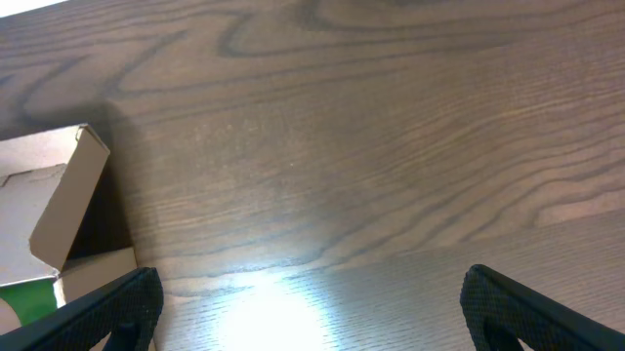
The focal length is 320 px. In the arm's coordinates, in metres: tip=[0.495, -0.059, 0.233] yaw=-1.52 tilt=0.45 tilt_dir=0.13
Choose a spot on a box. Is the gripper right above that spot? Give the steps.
Box: at (53, 160)
Spot straight below the gripper: (319, 211)
Gap right in the image ≈ -0.281 m
Gap up in the image ≈ 0.053 m
Image right, in the arm's axes = (cos(yaw), sin(yaw)) = (cos(-1.52), sin(-1.52)) = (0.051, -0.999)
Image up, in the arm's axes = (-sin(yaw), cos(yaw)) = (0.999, 0.051)
Move = gap right * image right + gap up * image up = -0.281 * (0.051, -0.999) + 0.053 * (0.999, 0.051) = (0.039, 0.283) m
Goal = tip + move = (0.495, -0.059) + (0.039, 0.283) = (0.534, 0.224) m
Length of the move = sqrt(0.039^2 + 0.283^2) = 0.286 m
Lined up (within 0.02 m)? 0.286 >= 0.02, so no
